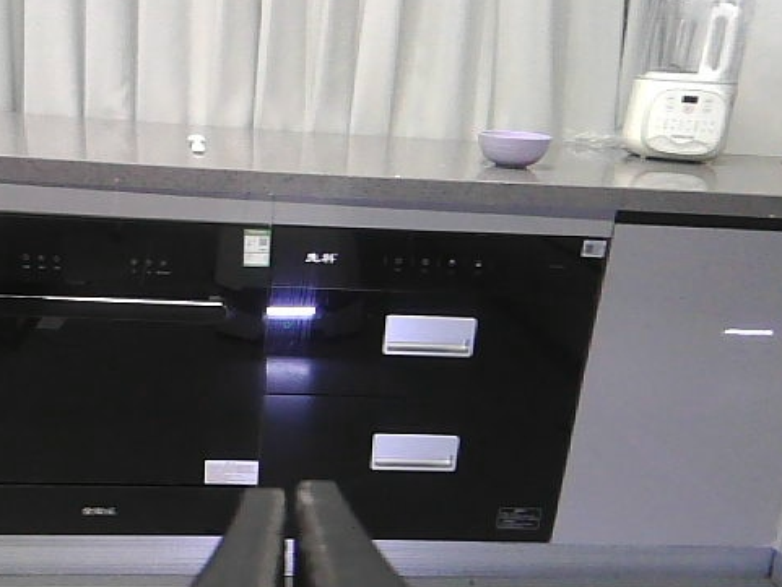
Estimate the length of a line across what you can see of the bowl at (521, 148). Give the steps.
True size ≈ 11.3 cm
Endpoints: (482, 148), (547, 148)
Size in the image = 547 - 482 = 65 px
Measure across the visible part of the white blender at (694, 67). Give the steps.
True size ≈ 22.1 cm
Endpoints: (641, 56), (737, 77)
Size in the image = √((737 - 641)² + (77 - 56)²) = 98 px
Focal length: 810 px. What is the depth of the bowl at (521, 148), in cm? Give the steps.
Depth = focal length · true size / size in the image = 810 · 11.3 / 65 = 140.8 cm
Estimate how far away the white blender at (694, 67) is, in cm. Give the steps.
Depth = focal length · true size / size in the image = 810 · 22.1 / 98 = 182.7 cm
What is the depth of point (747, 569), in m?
1.678
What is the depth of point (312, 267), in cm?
138.0
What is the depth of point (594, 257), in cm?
140.6
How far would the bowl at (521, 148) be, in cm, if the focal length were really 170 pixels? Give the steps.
Depth = focal length · true size / size in the image = 170 · 11.3 / 65 = 29.6 cm
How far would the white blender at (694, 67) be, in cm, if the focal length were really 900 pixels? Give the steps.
Depth = focal length · true size / size in the image = 900 · 22.1 / 98 = 203.0 cm
